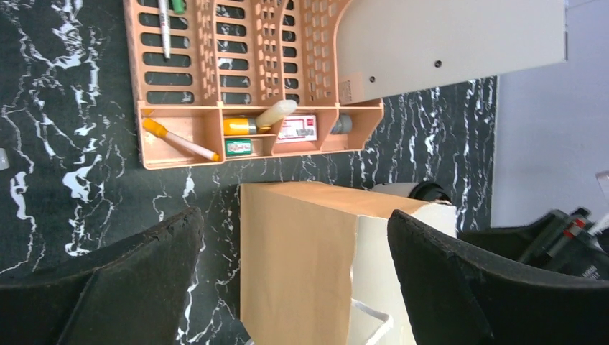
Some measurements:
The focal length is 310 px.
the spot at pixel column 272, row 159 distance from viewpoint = 477 millimeters
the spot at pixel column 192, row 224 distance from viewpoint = 136 millimeters
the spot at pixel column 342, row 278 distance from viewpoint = 238 millimeters
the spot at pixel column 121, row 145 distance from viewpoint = 379 millimeters
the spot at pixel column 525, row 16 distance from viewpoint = 289 millimeters
